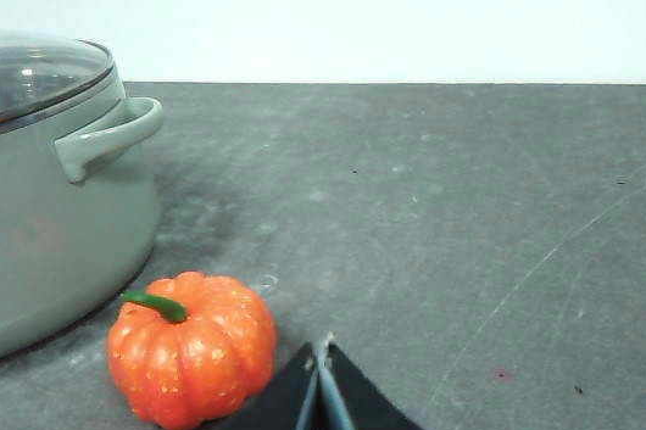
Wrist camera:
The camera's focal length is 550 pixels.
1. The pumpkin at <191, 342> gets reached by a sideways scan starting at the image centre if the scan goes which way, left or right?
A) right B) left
B
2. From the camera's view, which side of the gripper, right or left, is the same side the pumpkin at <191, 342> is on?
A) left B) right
A
